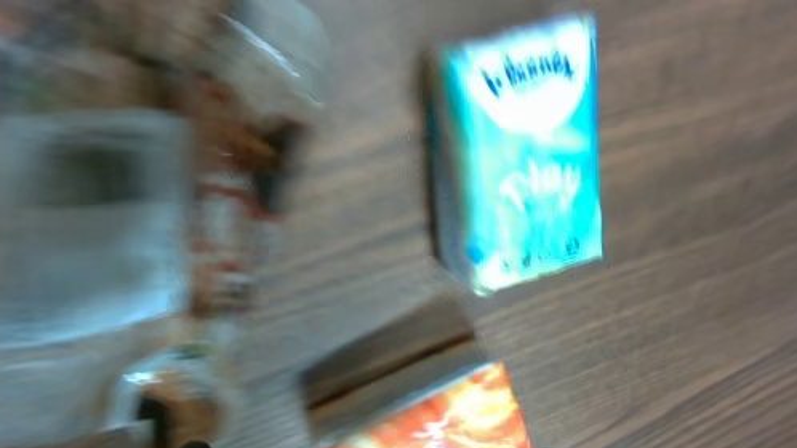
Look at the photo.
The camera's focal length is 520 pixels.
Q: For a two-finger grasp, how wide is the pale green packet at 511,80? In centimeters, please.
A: approximately 4.9 centimeters
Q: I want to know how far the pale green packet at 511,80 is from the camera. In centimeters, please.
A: approximately 13.9 centimeters
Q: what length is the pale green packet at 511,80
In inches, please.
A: approximately 2.8 inches
